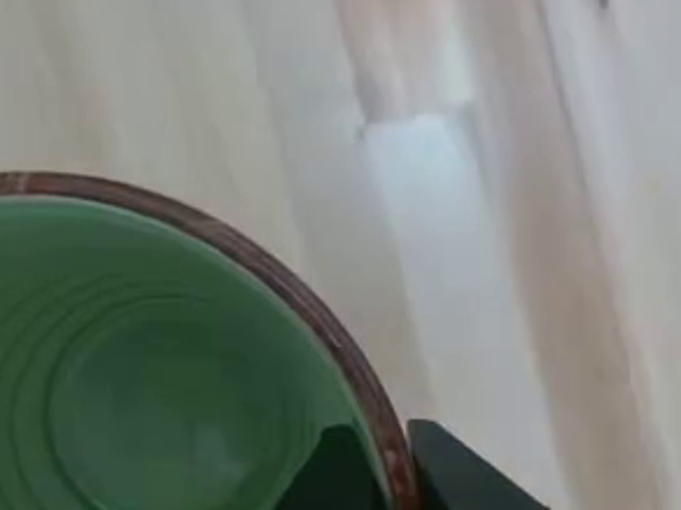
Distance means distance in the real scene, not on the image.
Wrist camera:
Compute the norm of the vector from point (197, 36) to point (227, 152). Around 0.045 m.
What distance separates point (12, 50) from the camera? Around 0.284 m.
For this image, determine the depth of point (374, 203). Estimated at 0.298 m.
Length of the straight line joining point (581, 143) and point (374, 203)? Close to 0.085 m.
